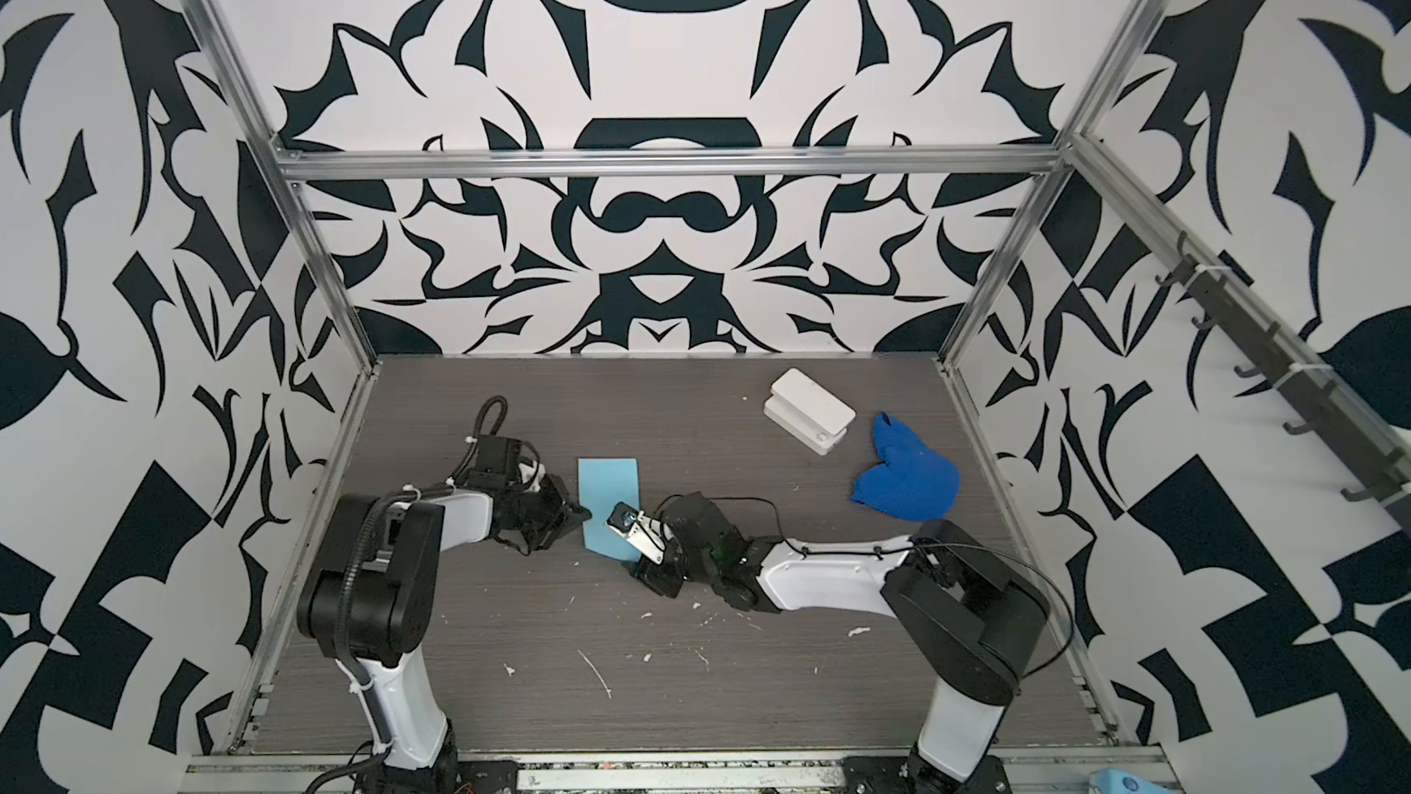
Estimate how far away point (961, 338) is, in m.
1.230
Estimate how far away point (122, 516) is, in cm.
67.9
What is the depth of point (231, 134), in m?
0.895
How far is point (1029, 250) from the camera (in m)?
1.057
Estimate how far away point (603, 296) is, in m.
1.183
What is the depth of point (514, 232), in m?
1.065
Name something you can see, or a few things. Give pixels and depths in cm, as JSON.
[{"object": "white rectangular box", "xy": [810, 413], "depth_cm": 107.1}]
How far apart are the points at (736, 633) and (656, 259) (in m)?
0.653
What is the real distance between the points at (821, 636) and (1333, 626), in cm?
51.2
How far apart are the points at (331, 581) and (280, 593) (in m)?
0.578
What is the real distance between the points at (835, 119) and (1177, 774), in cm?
98.3
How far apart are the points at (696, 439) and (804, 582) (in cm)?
51.3
